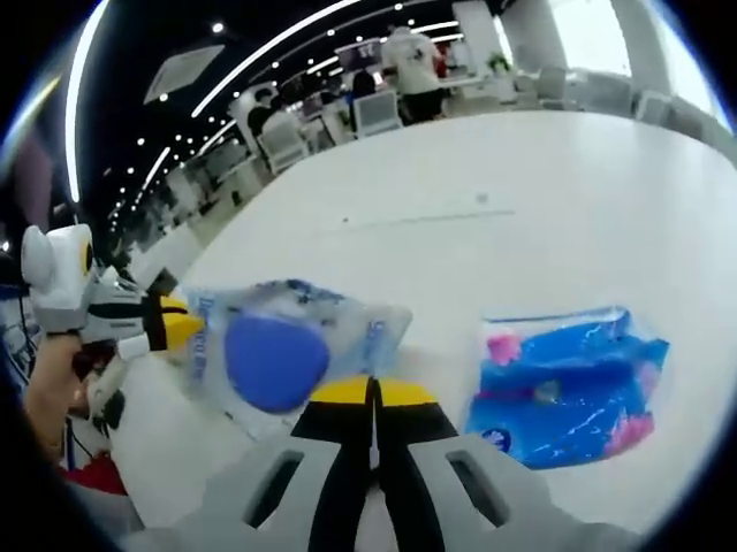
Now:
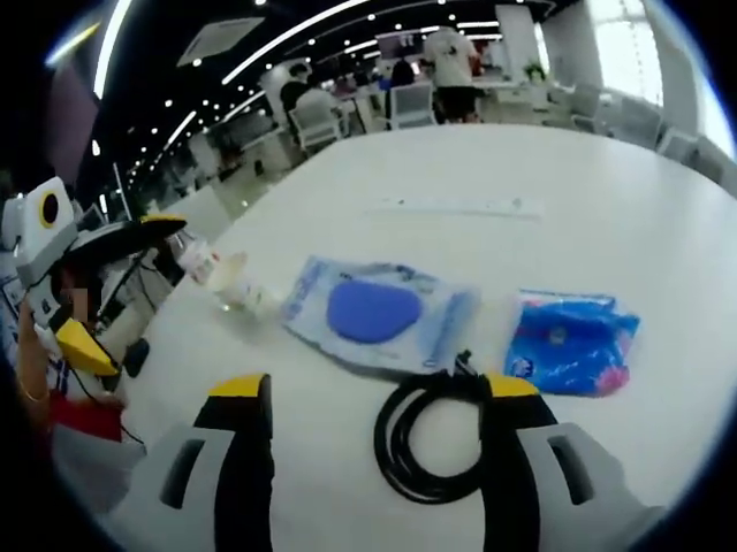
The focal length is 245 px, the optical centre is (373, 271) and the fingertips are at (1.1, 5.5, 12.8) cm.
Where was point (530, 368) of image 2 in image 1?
[505, 442]
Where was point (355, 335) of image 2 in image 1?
[260, 402]
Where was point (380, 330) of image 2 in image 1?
[287, 393]
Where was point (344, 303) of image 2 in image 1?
[241, 352]
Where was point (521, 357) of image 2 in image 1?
[490, 426]
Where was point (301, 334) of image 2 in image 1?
[216, 400]
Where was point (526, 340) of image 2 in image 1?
[498, 401]
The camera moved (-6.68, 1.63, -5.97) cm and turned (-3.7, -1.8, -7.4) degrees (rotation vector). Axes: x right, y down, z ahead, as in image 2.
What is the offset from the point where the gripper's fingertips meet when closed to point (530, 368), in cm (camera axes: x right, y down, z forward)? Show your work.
Match in image 1: (505, 442)
Lens distortion: too large to triangulate
Depth by eye ≈ 15.9 cm
Right of the camera ≈ 12.8 cm
Down from the camera ≈ 8.0 cm
From the fingertips = (right, down, depth) − fingertips = (12.8, 8.0, 15.9) − (1.1, 5.5, 12.8) = (11.7, 2.5, 3.1) cm
Between the fingers? no
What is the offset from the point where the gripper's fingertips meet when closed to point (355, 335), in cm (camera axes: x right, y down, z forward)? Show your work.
Match in image 1: (260, 402)
Lens distortion: too large to triangulate
Depth by eye ≈ 23.4 cm
Right of the camera ≈ -1.8 cm
Down from the camera ≈ 6.3 cm
From the fingertips = (right, down, depth) − fingertips = (-1.8, 6.3, 23.4) − (1.1, 5.5, 12.8) = (-2.9, 0.8, 10.6) cm
Between the fingers? no
